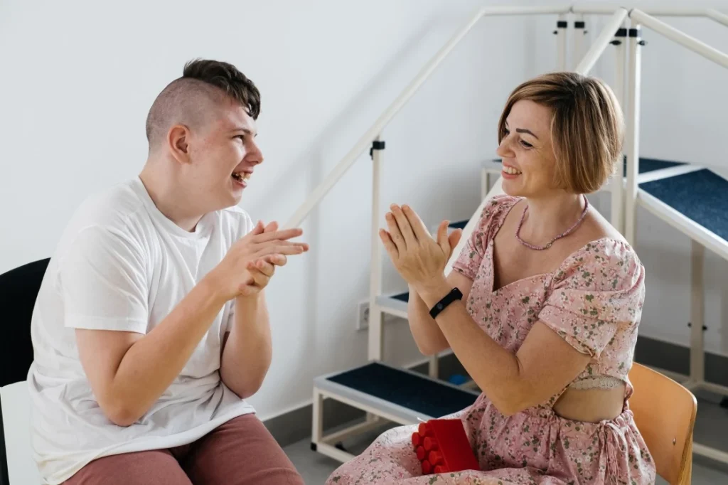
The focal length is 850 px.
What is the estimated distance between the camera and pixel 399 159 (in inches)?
135

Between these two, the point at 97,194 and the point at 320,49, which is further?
the point at 320,49

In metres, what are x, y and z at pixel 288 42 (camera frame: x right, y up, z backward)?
(-0.26, 0.70, -2.95)

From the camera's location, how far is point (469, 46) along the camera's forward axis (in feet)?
12.0

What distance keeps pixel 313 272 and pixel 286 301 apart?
168 mm

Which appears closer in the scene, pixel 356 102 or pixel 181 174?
pixel 181 174

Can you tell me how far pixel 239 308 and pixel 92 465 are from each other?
415 millimetres

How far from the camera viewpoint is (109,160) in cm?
251

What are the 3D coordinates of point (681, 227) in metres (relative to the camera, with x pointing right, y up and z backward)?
(1.05, 0.05, -2.80)

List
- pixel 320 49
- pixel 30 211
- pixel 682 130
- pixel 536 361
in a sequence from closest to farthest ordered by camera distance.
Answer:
pixel 536 361 < pixel 30 211 < pixel 320 49 < pixel 682 130

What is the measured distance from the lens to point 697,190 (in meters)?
3.19

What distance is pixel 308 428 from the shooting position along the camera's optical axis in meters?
3.26

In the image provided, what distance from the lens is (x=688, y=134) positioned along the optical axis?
364cm

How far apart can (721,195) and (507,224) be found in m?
1.68

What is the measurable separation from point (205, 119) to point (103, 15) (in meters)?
0.98

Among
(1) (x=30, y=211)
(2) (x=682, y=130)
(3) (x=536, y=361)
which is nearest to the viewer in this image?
(3) (x=536, y=361)

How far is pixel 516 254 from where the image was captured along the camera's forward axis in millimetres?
1762

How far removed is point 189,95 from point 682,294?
272 cm

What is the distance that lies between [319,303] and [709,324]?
169 centimetres

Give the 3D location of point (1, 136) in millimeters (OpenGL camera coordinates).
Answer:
(-963, 283, -2250)

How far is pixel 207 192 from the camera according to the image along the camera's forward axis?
5.47 ft

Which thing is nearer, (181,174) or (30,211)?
(181,174)

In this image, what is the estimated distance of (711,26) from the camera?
3.52m
